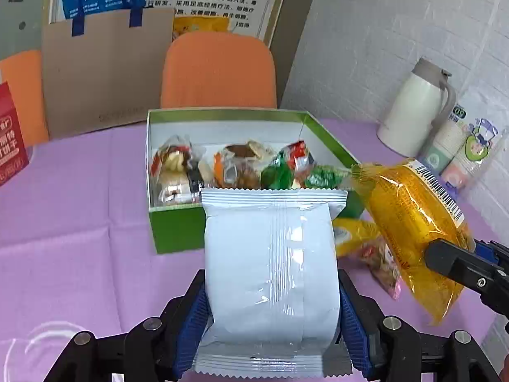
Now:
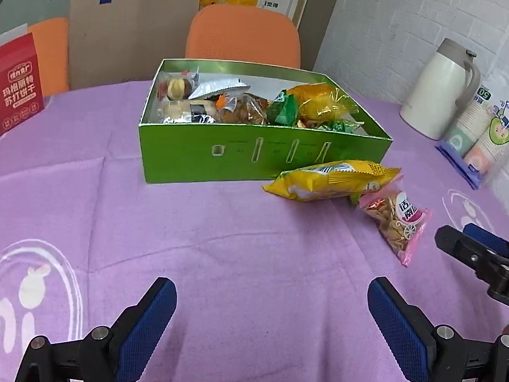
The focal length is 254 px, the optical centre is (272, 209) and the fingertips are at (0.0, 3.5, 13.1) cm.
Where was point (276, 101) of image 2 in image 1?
[272, 165]
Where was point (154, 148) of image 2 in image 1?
[164, 227]
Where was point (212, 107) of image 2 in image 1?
[208, 172]
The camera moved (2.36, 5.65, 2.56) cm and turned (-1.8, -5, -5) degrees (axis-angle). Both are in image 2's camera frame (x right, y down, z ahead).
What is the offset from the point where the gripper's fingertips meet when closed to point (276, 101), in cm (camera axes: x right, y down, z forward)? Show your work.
In image 1: (272, 165)
Lens distortion: too large to triangulate
Depth by eye ≈ 26.3 cm
Right of the camera ≈ 0.5 cm
Down from the camera ≈ -11.9 cm
Offset = (right, down, depth) − fingertips = (0.5, -11.9, 26.3) − (0.0, 3.5, 13.1) = (0.5, -15.4, 13.2) cm
Is that point where the fingertips would close? no
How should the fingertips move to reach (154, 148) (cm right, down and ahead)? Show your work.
In image 1: (164, 227)
Lens distortion: too large to triangulate
Depth by eye ≈ 20.3 cm
Right of the camera ≈ -10.5 cm
Down from the camera ≈ -5.4 cm
Offset = (right, down, depth) − fingertips = (-10.5, -5.4, 20.3) − (0.0, 3.5, 13.1) = (-10.5, -8.9, 7.2) cm
Is that point where the fingertips would close? no
